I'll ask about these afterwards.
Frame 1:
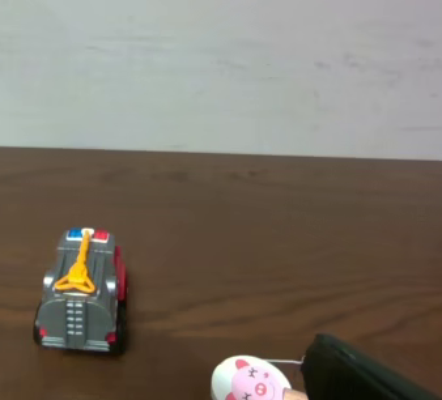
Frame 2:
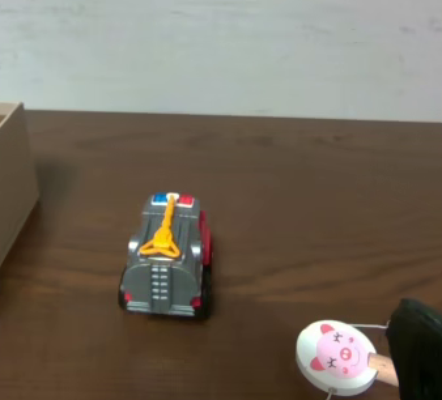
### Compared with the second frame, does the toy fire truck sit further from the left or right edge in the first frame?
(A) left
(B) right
(B)

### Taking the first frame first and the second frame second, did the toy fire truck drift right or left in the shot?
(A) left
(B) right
(B)

